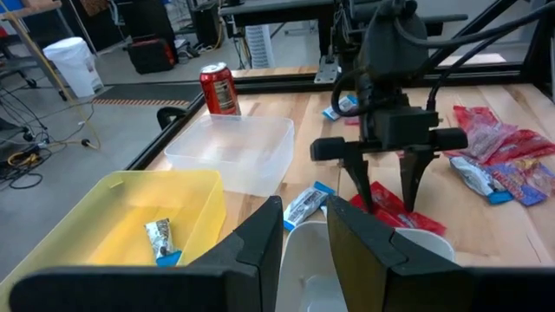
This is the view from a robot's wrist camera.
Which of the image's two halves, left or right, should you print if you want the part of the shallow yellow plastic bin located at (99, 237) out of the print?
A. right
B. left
A.
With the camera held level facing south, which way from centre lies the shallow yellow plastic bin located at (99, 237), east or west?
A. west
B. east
B.
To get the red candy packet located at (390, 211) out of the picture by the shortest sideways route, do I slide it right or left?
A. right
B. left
A.
